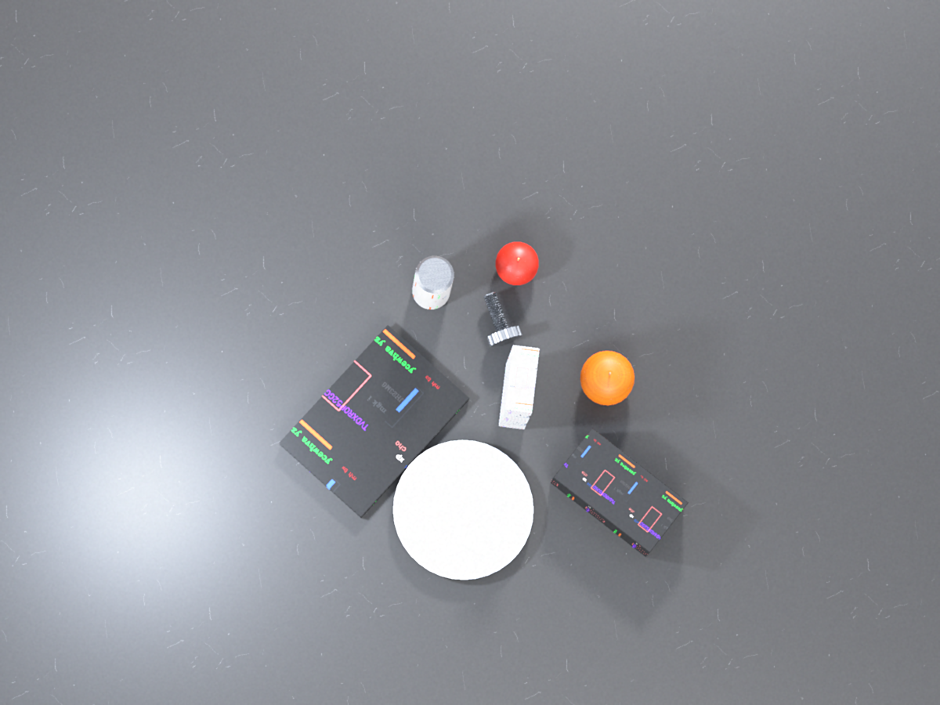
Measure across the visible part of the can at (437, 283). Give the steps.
Real size ~ 5.2 cm
Endpoints: (414, 279), (451, 286)
Apparent size = sqrt((451 - 414)**2 + (286 - 279)**2) = 38 px
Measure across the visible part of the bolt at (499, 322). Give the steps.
Real size ~ 7.7 cm
Endpoints: (490, 293), (506, 343)
Apparent size = sqrt((506 - 490)**2 + (343 - 293)**2) = 52 px
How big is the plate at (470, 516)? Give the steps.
Real size ~ 19.3 cm
Endpoints: (414, 460), (512, 558)
Apparent size = sqrt((512 - 414)**2 + (558 - 460)**2) = 139 px
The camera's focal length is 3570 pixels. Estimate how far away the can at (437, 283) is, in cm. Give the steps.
Distance from the camera = focal length * real size / apparent size = 3570 * 5.2 / 38 = 488.5 cm
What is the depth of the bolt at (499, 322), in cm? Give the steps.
Distance from the camera = focal length * real size / apparent size = 3570 * 7.7 / 52 = 528.6 cm
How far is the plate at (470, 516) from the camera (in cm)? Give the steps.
Distance from the camera = focal length * real size / apparent size = 3570 * 19.3 / 139 = 495.7 cm
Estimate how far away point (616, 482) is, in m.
4.938
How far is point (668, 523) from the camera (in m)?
4.933
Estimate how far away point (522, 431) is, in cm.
500.6
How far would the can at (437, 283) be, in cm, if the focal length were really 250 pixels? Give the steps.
Distance from the camera = focal length * real size / apparent size = 250 * 5.2 / 38 = 34.2 cm
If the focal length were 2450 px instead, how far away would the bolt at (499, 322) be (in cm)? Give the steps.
Distance from the camera = focal length * real size / apparent size = 2450 * 7.7 / 52 = 362.8 cm
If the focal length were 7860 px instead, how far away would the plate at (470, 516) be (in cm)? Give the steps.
Distance from the camera = focal length * real size / apparent size = 7860 * 19.3 / 139 = 1091.4 cm
